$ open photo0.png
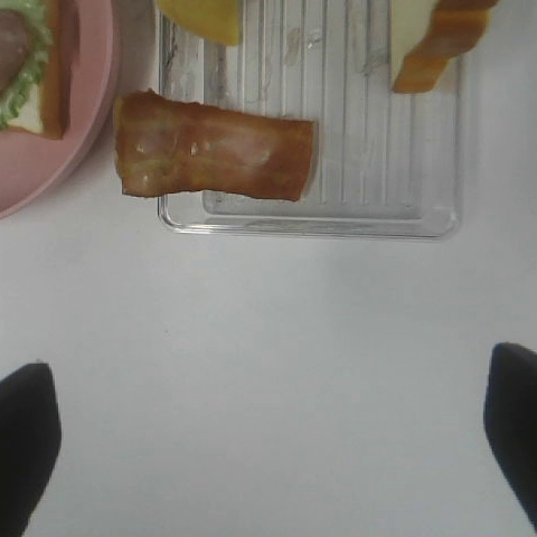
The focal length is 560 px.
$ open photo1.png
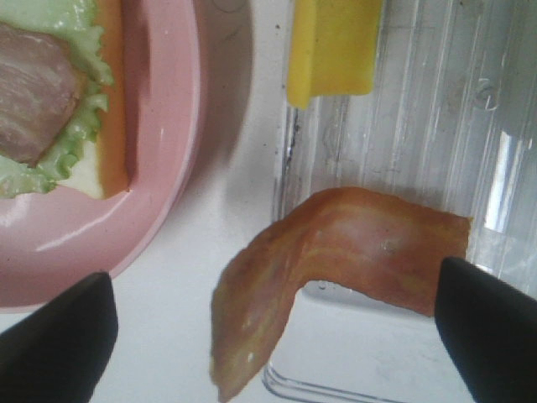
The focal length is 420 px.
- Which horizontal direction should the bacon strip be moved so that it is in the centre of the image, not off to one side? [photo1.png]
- Left.
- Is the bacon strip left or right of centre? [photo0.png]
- Left.
